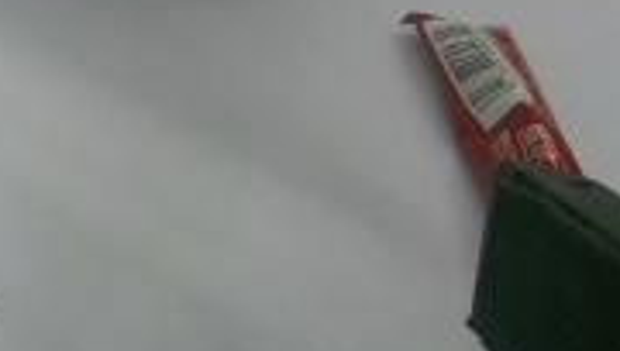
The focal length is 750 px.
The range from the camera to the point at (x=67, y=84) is 164 millimeters.
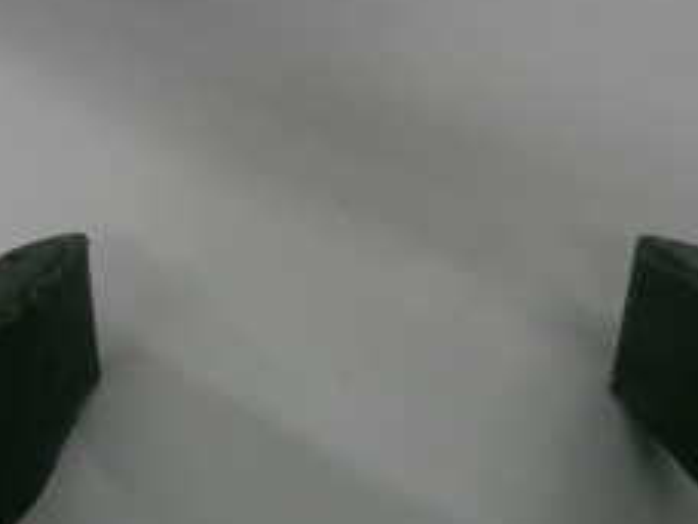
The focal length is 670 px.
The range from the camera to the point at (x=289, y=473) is 96 millimeters.
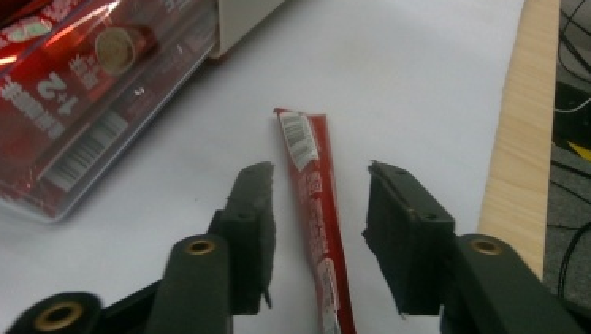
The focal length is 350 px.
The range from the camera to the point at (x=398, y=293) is 79 millimeters.
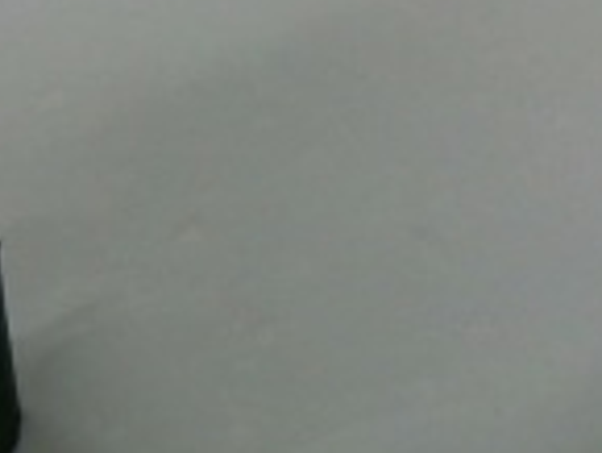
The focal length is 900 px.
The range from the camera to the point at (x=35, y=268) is 128 millimeters.
